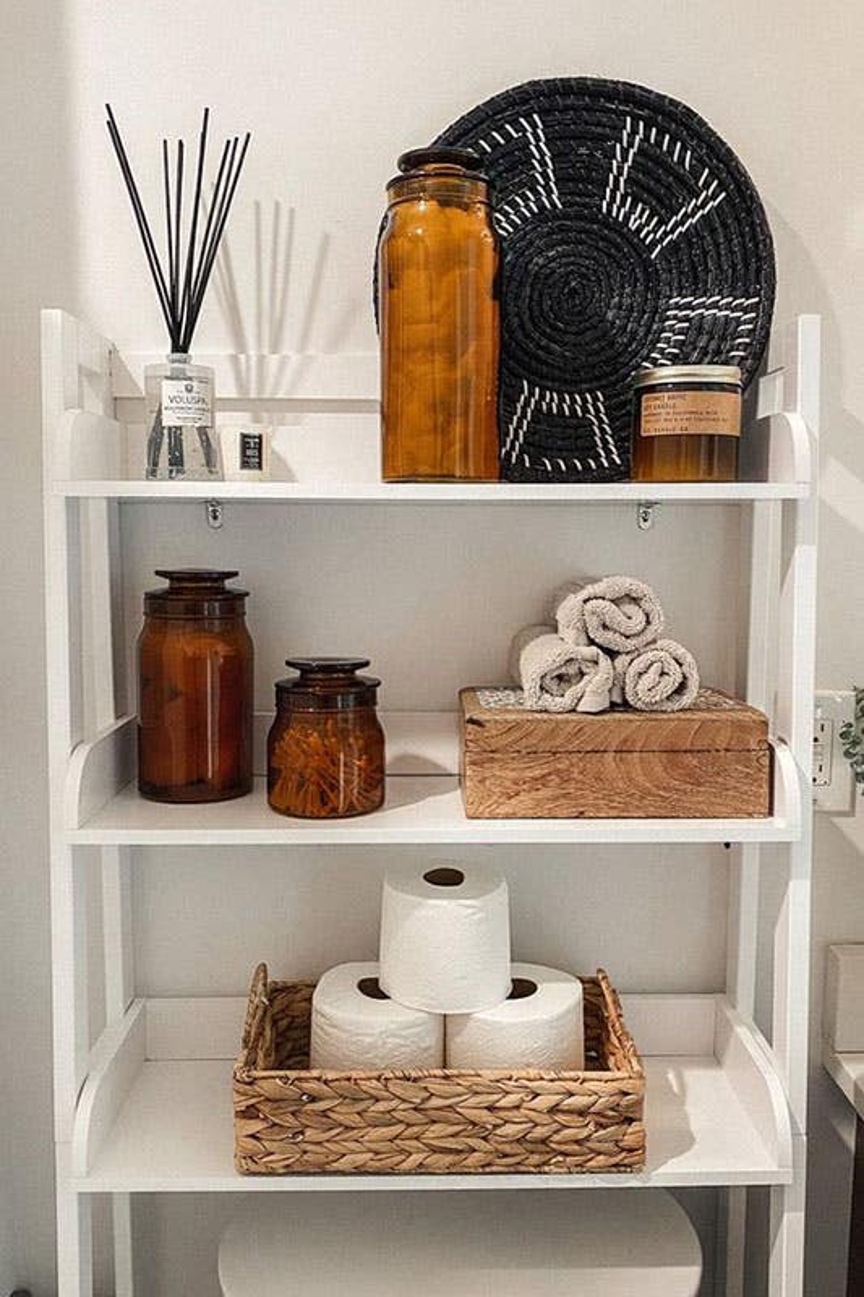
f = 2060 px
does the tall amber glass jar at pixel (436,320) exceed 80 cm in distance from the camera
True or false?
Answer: true
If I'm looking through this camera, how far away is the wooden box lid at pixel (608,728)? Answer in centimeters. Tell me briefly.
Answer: 169 cm or so.
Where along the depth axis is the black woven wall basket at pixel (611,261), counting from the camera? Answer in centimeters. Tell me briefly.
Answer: 182 cm, roughly.
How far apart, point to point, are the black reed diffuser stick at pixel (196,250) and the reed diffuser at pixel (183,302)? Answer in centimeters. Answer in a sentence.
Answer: My estimate is 11 cm.
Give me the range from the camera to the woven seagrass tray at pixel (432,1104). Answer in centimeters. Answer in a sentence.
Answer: The depth is 167 cm.
